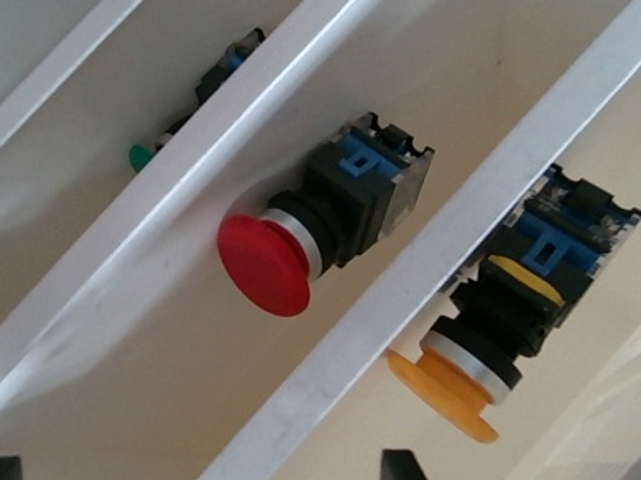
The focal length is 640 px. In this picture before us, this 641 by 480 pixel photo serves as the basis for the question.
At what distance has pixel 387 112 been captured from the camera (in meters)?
0.239

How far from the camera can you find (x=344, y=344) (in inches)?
5.86

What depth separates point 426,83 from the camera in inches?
9.72

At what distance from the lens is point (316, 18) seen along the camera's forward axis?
0.564 ft

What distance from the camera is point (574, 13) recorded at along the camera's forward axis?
241mm

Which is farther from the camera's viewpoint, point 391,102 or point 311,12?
point 391,102

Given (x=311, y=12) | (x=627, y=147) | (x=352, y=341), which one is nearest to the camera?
(x=352, y=341)

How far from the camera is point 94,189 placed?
24.1 cm

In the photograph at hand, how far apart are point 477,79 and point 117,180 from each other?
15.8 centimetres

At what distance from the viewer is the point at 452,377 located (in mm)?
194

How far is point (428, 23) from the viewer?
21.7cm

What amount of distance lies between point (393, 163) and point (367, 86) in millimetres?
27

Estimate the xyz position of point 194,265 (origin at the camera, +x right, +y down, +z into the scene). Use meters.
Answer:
(-0.040, 0.008, 0.199)

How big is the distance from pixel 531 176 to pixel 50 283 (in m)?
0.123

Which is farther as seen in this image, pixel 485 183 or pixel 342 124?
pixel 342 124

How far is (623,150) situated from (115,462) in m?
0.252

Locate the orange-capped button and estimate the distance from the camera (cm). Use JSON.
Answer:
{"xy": [457, 378], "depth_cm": 19.4}

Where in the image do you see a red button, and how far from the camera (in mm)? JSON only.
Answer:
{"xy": [273, 258], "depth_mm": 201}

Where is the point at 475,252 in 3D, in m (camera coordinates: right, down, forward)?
(0.037, 0.003, 0.160)
